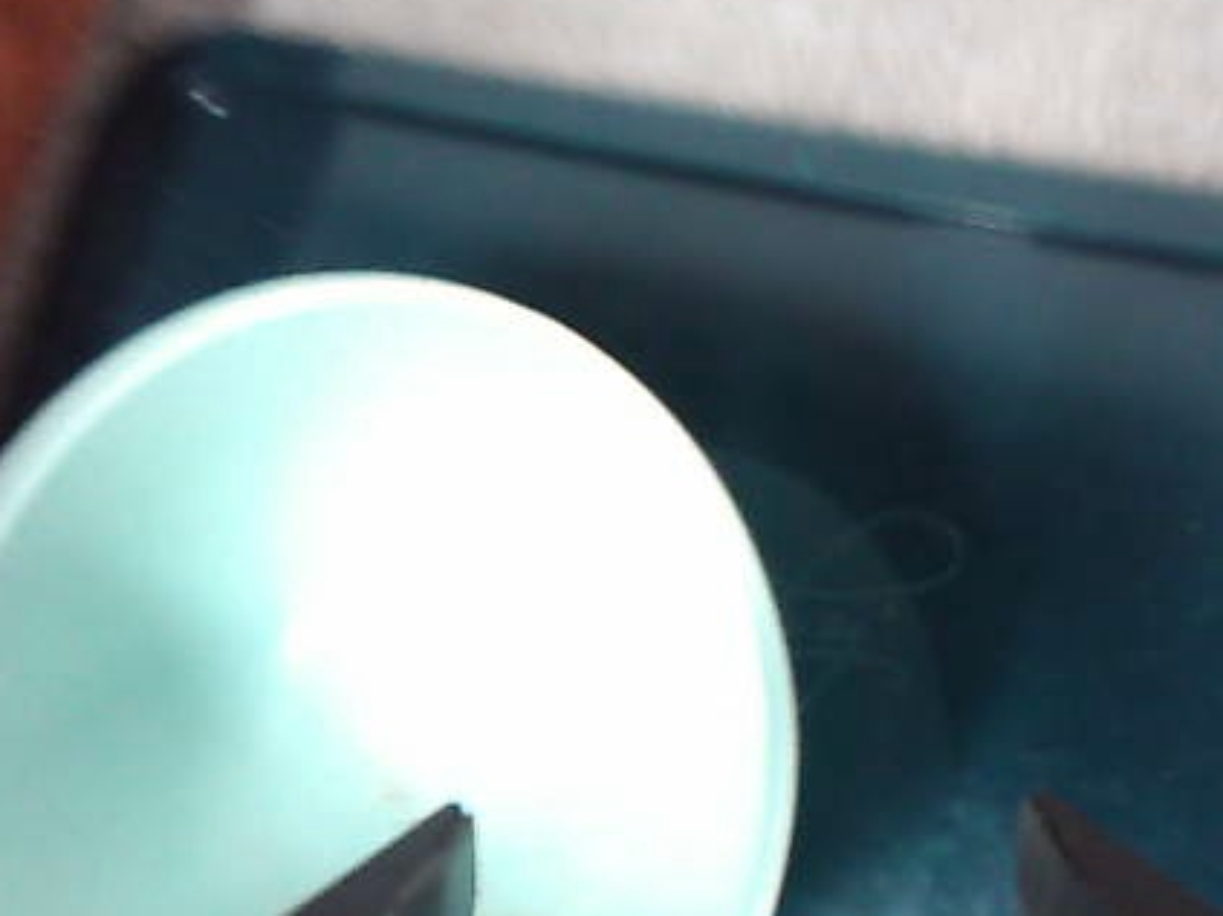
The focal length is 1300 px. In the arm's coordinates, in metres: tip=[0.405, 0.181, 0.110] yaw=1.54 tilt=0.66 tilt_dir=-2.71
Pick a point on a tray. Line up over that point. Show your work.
Tray: pixel (1183, 564)
Where the gripper would land: (908, 834)
Error right in the image ≈ 0.041 m
Error up in the image ≈ 0.039 m
Image right, in the arm's axes = (cos(yaw), sin(yaw)) = (cos(1.54), sin(1.54)) = (0.031, 1.000)
Image up, in the arm's axes = (-sin(yaw), cos(yaw)) = (-1.000, 0.031)
Move = error right * image right + error up * image up = 0.041 * (0.031, 1.000) + 0.039 * (-1.000, 0.031) = (-0.038, 0.042) m
Goal = tip + move = (0.405, 0.181) + (-0.038, 0.042) = (0.367, 0.223) m
Length of the move = sqrt((-0.038)^2 + 0.042^2) = 0.057 m
Lined up before moving (within 0.02 m)? 0.057 >= 0.02, so no
